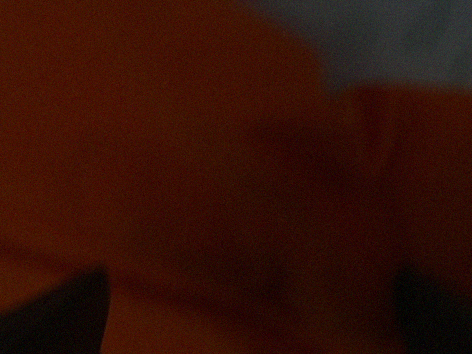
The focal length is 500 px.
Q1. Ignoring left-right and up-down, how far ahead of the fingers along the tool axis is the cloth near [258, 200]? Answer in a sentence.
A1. The cloth near [258, 200] lies ahead of the gripper tips, along the gripper axis, by 1.4 cm.

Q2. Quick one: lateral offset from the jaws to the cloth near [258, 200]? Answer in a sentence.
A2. In the left-right direction, the cloth near [258, 200] is displaced from the claw by 0.2 cm to the right.

